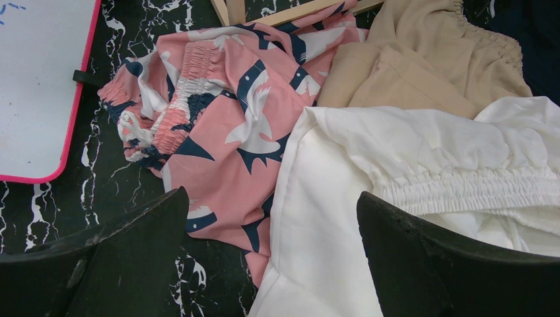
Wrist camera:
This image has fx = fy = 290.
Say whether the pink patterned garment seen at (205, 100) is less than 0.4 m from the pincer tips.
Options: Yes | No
Yes
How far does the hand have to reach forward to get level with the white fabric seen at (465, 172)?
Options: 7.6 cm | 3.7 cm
7.6 cm
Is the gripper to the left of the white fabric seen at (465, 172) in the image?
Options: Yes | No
Yes
